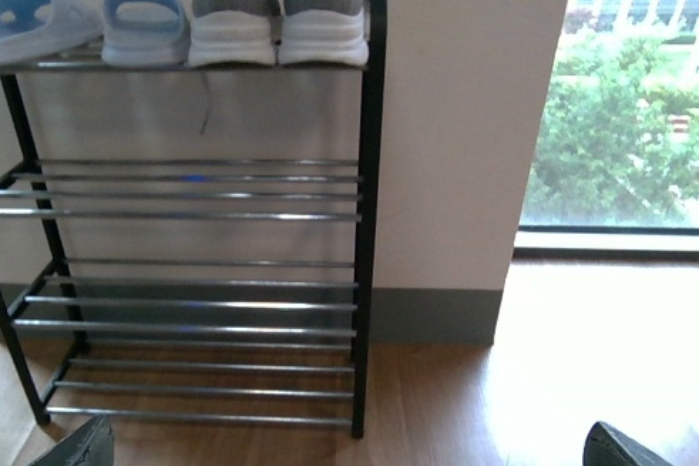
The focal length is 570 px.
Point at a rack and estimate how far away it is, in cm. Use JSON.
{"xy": [171, 352], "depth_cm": 99.3}
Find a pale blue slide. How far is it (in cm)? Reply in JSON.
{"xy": [155, 39], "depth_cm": 54.4}
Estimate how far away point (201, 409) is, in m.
0.865
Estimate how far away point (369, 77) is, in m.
0.545
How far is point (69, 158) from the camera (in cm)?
86.2
